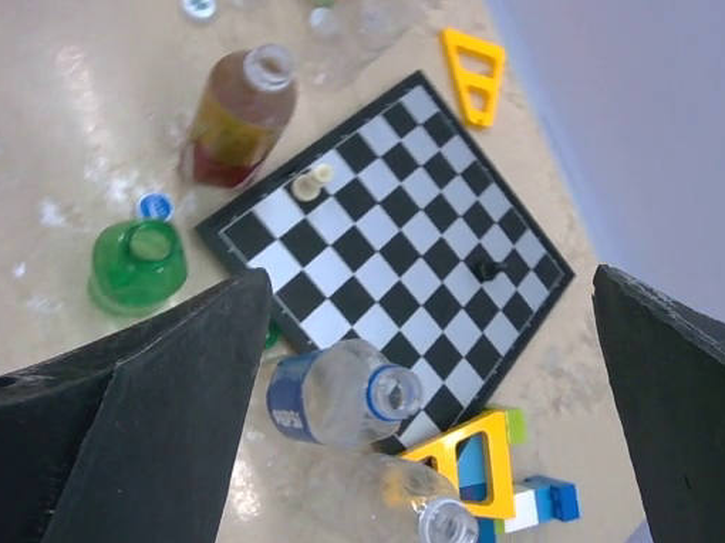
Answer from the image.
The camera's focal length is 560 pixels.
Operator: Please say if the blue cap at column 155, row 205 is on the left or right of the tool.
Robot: left
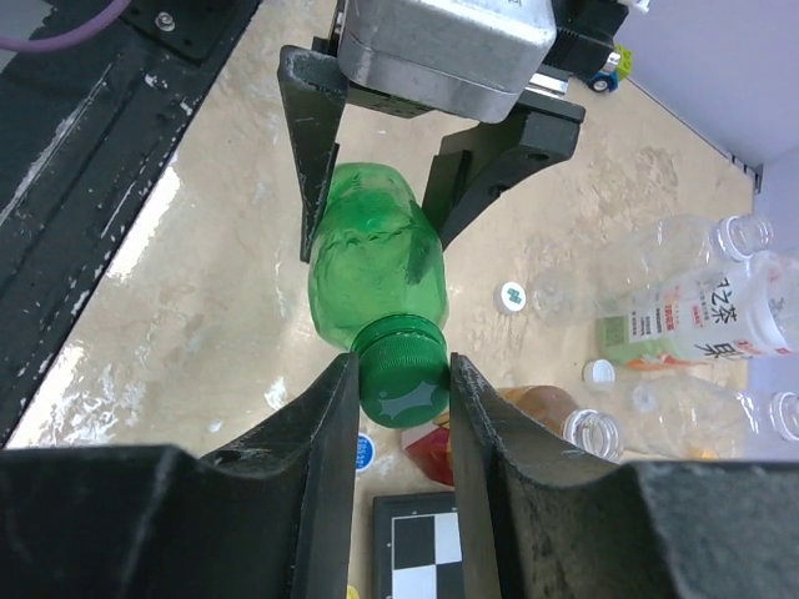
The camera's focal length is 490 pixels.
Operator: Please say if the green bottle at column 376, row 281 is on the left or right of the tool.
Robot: left
